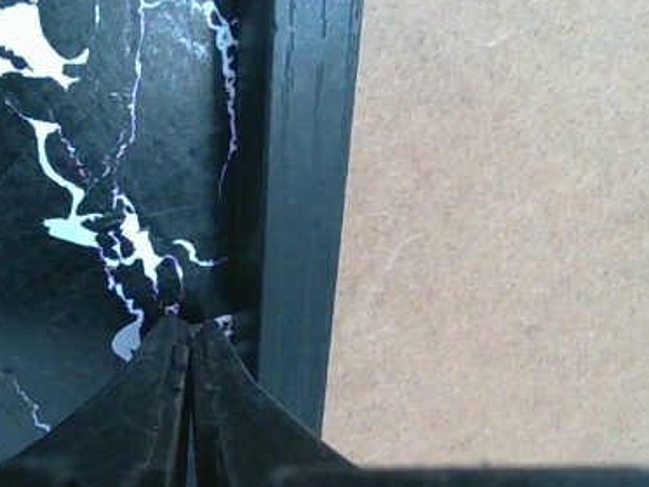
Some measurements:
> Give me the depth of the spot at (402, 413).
18.1cm
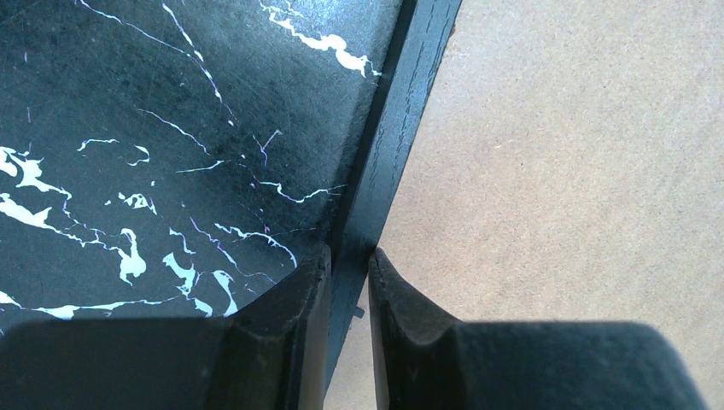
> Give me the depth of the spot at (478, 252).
17.1cm
